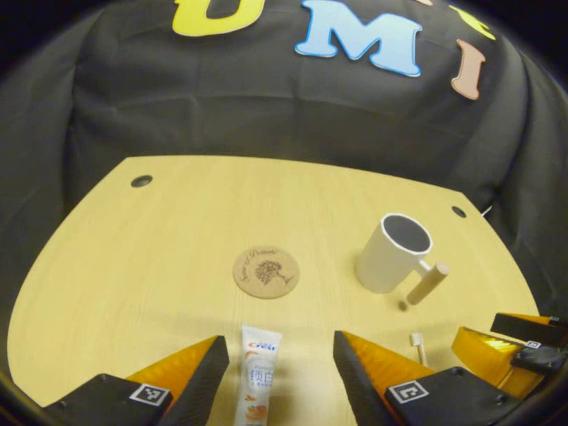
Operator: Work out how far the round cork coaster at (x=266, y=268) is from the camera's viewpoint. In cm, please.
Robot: approximately 33.1 cm
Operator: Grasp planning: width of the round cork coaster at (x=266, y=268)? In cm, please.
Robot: approximately 9.8 cm
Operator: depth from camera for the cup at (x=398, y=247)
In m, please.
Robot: approximately 0.249 m
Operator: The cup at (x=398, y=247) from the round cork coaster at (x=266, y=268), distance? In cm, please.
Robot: approximately 18.7 cm
